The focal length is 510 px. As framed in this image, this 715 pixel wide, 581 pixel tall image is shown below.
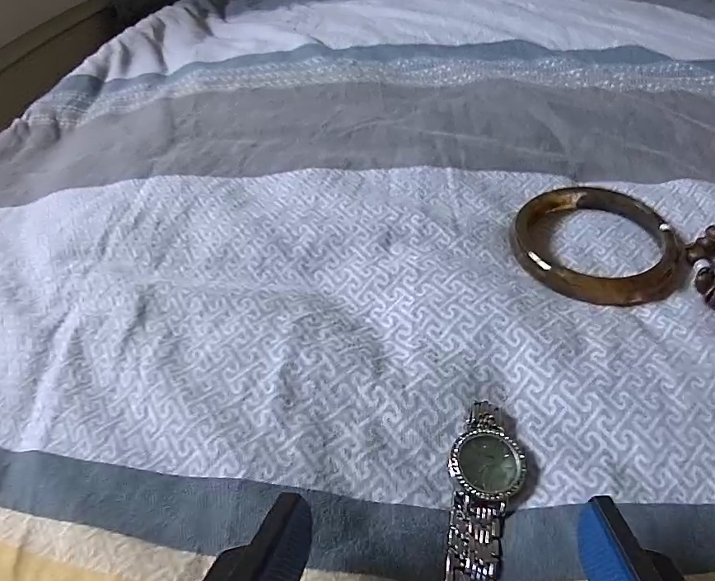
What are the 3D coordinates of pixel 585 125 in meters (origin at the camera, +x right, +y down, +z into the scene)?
(0.141, -0.112, 0.293)

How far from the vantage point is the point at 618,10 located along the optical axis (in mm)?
559

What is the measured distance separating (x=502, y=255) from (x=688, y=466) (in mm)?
113

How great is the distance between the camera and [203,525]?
5.19 inches

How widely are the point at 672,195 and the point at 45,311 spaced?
319 mm

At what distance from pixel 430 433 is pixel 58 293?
0.632 feet

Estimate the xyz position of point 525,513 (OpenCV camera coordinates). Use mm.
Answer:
(46, 62, 127)

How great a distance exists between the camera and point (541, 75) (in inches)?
14.42

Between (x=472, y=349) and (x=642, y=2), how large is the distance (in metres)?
0.768

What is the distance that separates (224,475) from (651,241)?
0.201 m

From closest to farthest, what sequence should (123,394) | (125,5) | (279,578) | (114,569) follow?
(279,578) → (114,569) → (123,394) → (125,5)

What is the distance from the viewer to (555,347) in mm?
166

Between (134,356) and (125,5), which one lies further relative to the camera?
(125,5)

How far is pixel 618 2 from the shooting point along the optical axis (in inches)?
23.76

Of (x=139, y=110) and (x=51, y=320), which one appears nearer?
(x=51, y=320)

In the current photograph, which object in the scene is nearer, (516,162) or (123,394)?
(123,394)

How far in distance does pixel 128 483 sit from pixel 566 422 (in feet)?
0.466

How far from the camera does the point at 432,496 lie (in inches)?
5.29

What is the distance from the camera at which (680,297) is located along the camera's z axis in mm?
176

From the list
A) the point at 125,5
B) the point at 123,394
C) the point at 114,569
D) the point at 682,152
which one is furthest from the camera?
the point at 125,5

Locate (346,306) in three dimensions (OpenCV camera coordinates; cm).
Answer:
(-0.4, 0.6, 19.5)

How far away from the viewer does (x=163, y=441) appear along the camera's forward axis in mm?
155

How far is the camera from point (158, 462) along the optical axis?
149 millimetres
